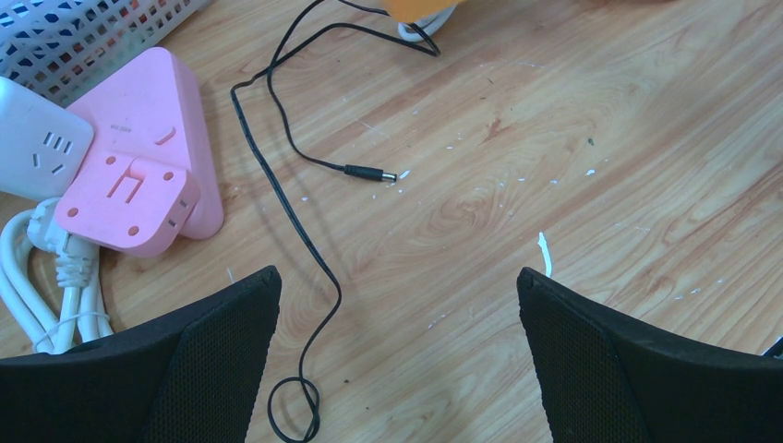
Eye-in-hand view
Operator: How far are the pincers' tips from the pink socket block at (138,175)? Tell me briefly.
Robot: Around 17.7 cm, I'd say.
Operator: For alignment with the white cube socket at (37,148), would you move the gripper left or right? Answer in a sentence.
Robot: The answer is left.
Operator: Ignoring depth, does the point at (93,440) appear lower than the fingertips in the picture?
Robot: Yes.
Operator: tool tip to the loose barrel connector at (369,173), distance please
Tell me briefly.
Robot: 13.4 cm in a straight line.
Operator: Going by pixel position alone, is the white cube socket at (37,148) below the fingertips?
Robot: No.
